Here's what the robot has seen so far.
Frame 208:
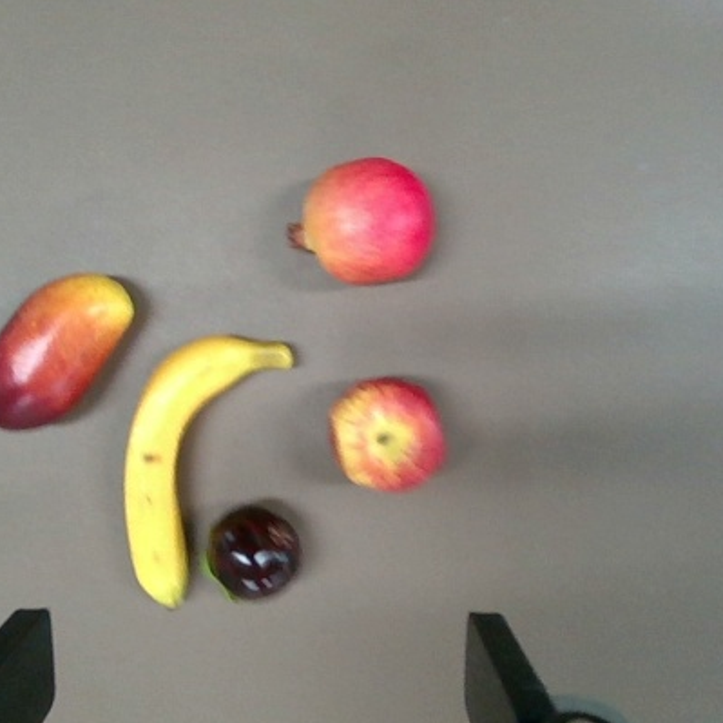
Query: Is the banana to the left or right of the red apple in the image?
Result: left
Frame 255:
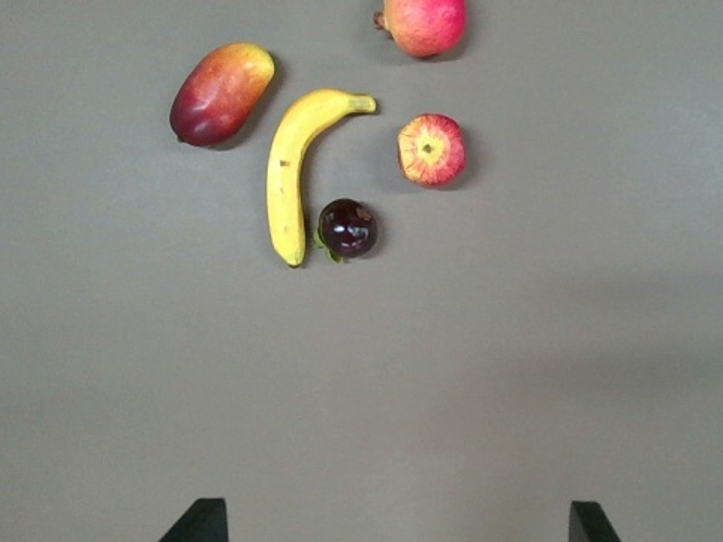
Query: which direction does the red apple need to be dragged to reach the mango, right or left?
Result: left
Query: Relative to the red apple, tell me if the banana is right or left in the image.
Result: left
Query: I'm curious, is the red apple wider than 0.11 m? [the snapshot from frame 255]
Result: no
